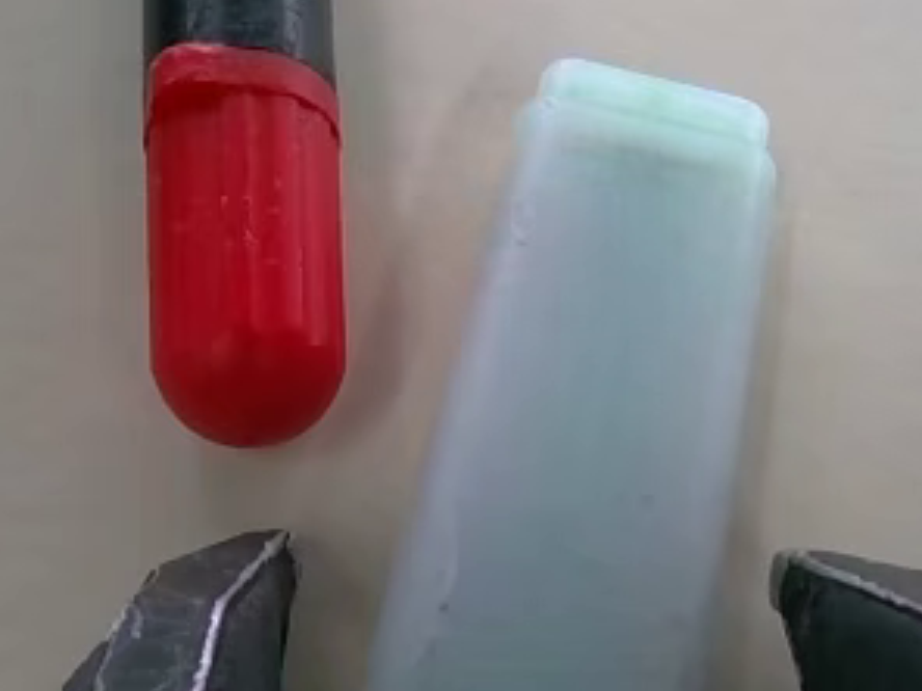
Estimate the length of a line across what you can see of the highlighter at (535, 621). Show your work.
True size ≈ 2.7 cm
Opposite edges: (395, 583), (704, 668)
Apparent size = √((704 - 395)² + (668 - 583)²) = 320 px
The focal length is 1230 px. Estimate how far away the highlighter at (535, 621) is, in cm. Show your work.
Depth = focal length · true size / apparent size = 1230 · 2.7 / 320 = 10.4 cm
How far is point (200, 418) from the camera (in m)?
0.11
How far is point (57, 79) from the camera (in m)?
0.12
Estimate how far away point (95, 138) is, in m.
0.12
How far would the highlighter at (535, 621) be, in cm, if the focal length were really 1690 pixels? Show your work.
Depth = focal length · true size / apparent size = 1690 · 2.7 / 320 = 14.3 cm
